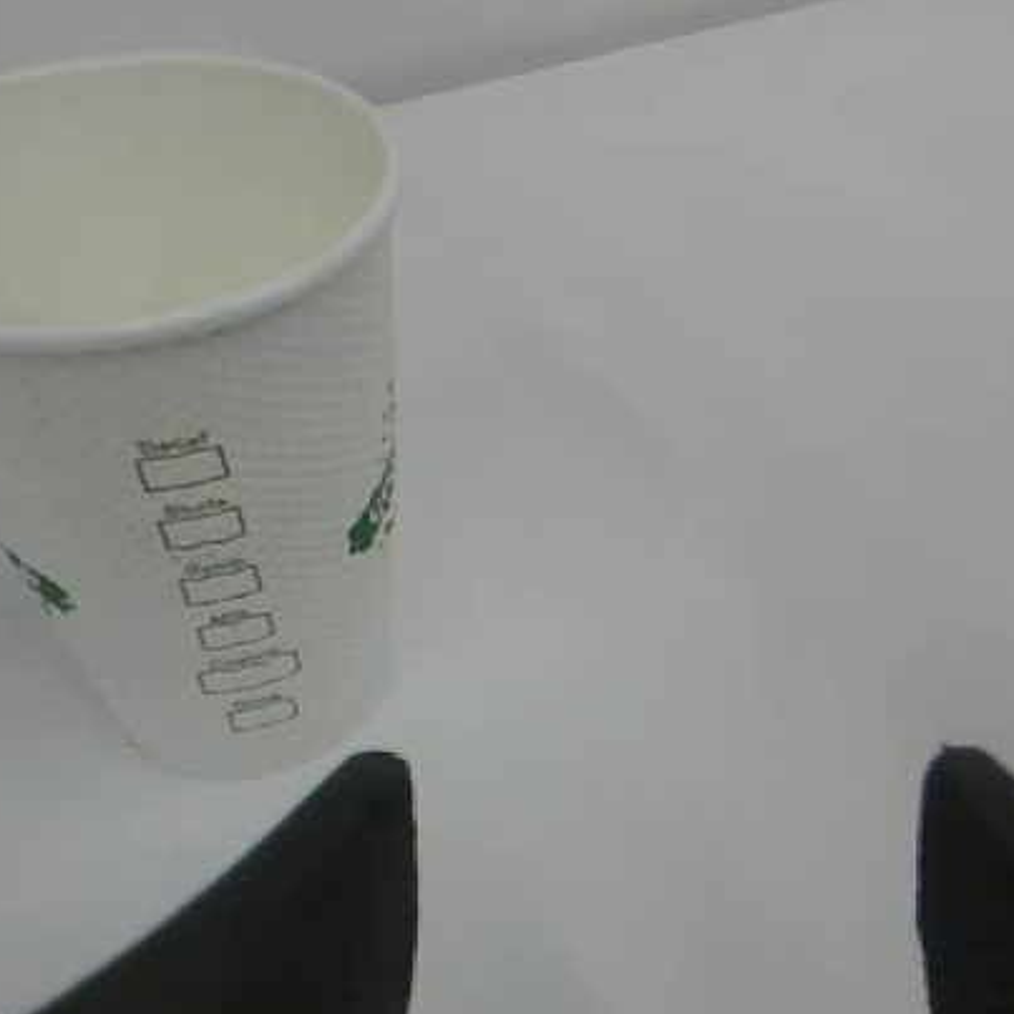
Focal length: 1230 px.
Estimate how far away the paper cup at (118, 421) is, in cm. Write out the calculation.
True size ≈ 12.0 cm
Endpoints: (118, 59), (118, 715)
Apparent size = 715 − 59 = 656 px
Distance from the camera = focal length × true size / apparent size = 1230 × 12.0 / 656 = 22.5 cm
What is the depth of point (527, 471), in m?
0.321
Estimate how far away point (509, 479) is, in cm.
31.9
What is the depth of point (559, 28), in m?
0.517
